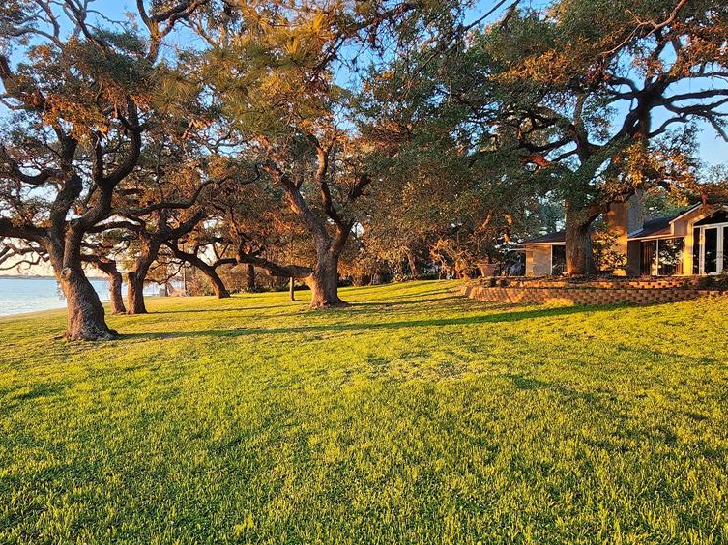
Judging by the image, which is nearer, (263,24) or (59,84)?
(263,24)

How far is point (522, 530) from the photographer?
89.8 inches

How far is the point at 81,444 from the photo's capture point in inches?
126

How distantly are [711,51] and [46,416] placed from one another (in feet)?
33.4

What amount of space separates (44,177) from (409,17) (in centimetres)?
1110

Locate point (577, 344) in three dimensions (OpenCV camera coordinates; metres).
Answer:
(3.69, 1.28, 7.18)

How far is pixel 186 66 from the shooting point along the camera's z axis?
356cm

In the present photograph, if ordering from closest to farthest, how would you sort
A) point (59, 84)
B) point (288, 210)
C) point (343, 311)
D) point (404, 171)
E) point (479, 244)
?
point (59, 84), point (404, 171), point (343, 311), point (288, 210), point (479, 244)

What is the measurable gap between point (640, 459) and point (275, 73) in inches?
159

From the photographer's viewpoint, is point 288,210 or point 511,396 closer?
point 511,396

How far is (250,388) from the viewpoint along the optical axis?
4.88 metres

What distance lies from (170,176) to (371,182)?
23.3 ft

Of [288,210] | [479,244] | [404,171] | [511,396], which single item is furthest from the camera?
[479,244]

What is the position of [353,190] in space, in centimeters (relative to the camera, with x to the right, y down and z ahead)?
(-54, -307, 1438)

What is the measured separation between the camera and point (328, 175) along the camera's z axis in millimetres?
14945

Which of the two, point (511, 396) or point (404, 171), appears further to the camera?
point (404, 171)

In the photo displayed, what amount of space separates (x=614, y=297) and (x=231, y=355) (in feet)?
32.8

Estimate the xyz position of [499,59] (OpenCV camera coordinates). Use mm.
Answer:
(2279, -3723, 7043)

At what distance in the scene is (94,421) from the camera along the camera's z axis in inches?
148

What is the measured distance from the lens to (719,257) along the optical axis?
18075 mm

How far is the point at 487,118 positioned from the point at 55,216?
11.2 metres

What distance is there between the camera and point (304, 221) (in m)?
14.3

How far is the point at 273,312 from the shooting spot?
1473 centimetres
